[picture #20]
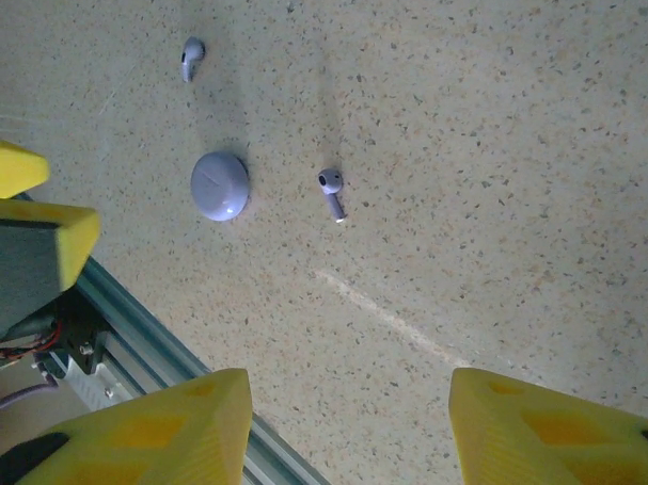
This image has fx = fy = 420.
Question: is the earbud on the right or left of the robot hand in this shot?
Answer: Left

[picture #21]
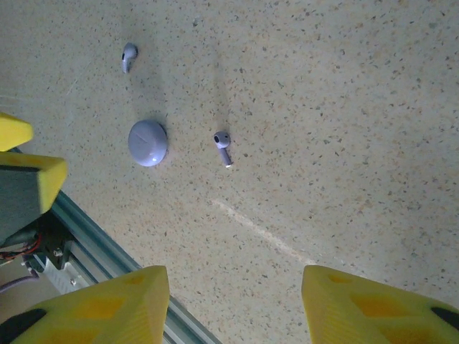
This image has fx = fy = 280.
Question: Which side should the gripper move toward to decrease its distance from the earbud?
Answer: Left

